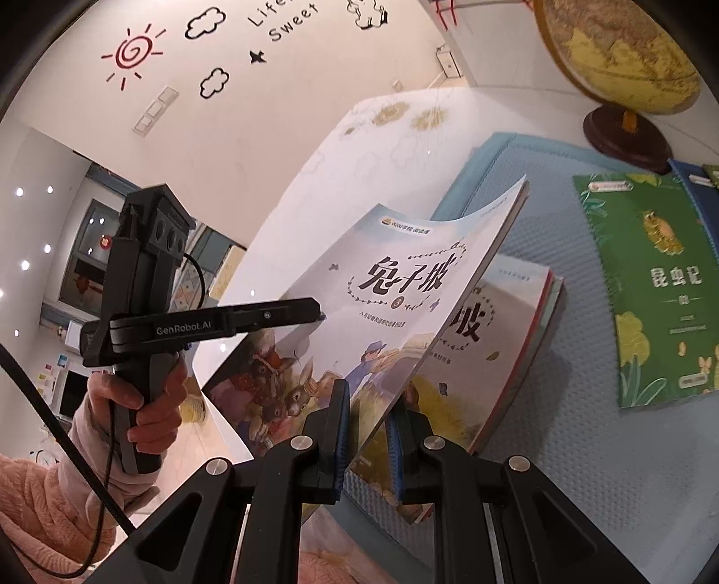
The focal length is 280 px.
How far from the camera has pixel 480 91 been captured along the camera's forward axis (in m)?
0.32

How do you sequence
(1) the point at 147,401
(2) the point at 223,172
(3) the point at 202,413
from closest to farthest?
(1) the point at 147,401
(2) the point at 223,172
(3) the point at 202,413

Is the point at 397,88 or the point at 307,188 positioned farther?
the point at 397,88

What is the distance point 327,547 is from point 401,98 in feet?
2.43

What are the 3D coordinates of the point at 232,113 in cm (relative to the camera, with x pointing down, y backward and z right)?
(-92.6, -91.2, -58.8)

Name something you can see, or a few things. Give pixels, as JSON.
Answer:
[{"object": "green book", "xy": [652, 288]}, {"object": "blue mat", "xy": [584, 449]}]

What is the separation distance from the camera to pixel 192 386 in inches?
71.79

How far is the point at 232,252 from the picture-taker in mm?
1203

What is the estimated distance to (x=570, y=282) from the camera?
177 millimetres

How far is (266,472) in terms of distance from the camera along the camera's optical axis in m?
0.07

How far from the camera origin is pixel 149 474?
0.16 meters

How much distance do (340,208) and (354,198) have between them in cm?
2.6

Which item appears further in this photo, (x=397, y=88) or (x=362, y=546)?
(x=397, y=88)

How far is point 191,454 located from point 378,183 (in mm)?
2299

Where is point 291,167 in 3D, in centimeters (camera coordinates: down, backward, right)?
(-74.9, -122.0, -35.2)

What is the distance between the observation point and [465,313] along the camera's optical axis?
0.21 m

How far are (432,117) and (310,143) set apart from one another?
108.6 centimetres

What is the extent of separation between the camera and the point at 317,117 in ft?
3.81
